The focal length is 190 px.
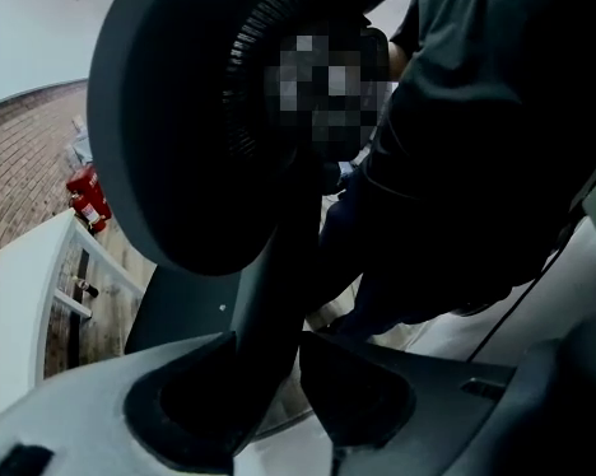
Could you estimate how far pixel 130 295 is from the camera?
100.0 cm

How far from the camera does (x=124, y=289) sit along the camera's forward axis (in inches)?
40.09

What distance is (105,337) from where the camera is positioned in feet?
2.547

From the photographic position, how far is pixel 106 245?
1.240 metres

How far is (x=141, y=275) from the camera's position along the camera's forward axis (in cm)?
111.7

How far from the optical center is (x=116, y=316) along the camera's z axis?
88.6cm

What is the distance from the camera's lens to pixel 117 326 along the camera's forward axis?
0.847 m

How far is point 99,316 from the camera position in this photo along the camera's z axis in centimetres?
85.2
